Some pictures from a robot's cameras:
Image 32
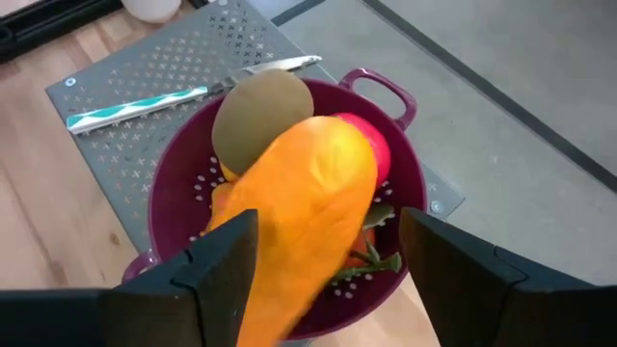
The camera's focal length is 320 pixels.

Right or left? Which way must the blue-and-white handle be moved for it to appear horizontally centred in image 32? right
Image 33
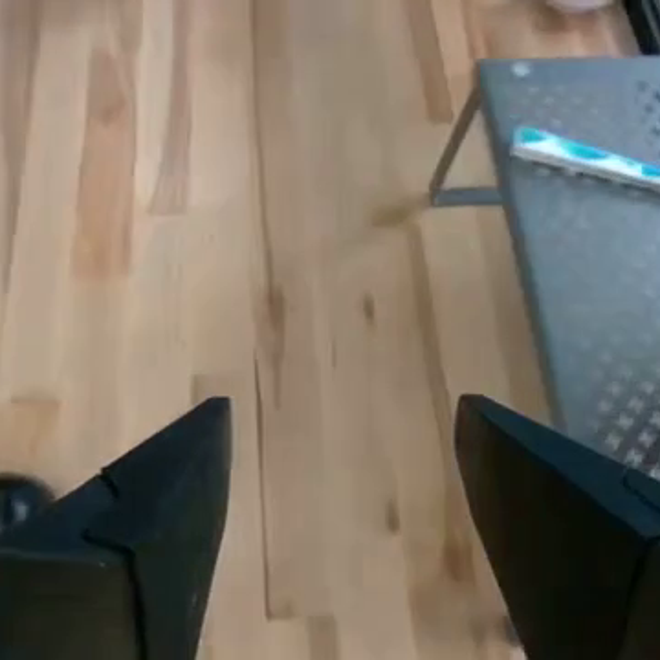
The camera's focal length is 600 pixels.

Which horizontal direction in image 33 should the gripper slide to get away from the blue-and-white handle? left
